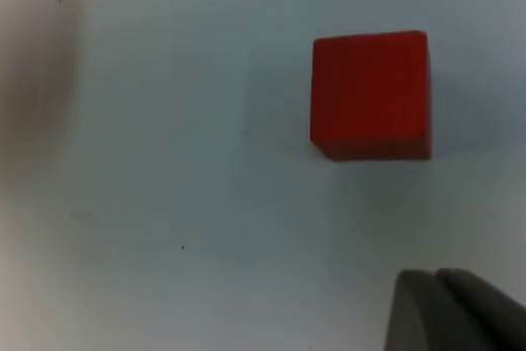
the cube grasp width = 2 in.
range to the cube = 11 in.
